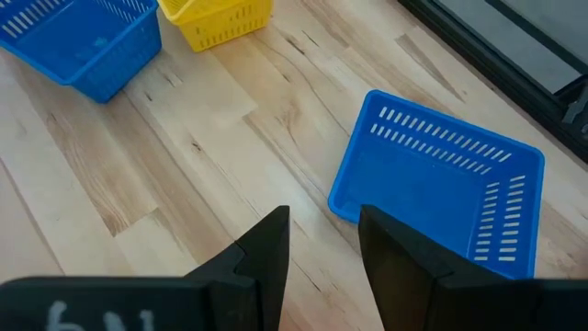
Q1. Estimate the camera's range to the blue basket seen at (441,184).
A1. approx. 283 mm

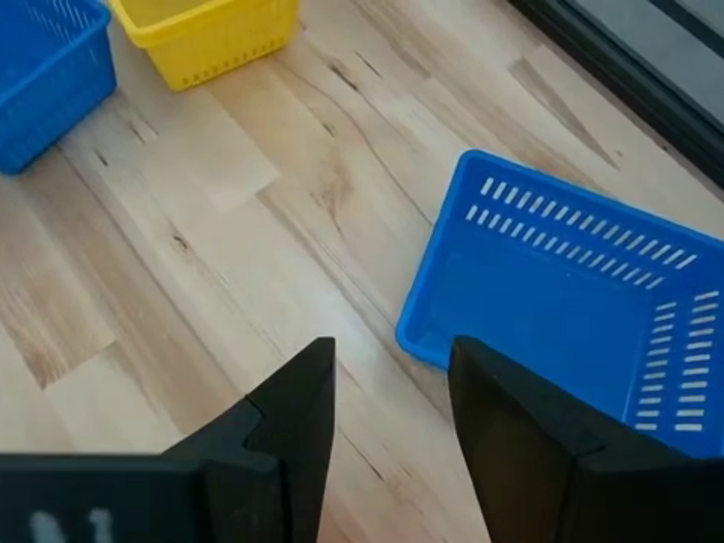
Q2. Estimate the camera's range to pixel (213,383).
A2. approx. 257 mm

